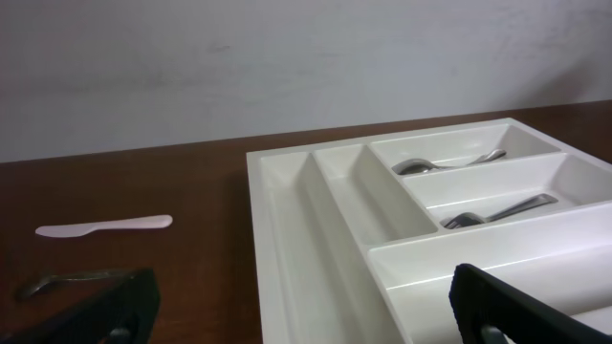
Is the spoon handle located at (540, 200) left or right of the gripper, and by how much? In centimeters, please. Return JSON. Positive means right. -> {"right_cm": 30.0}
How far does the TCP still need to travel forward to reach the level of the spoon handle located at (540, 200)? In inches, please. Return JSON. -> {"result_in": 10.6}
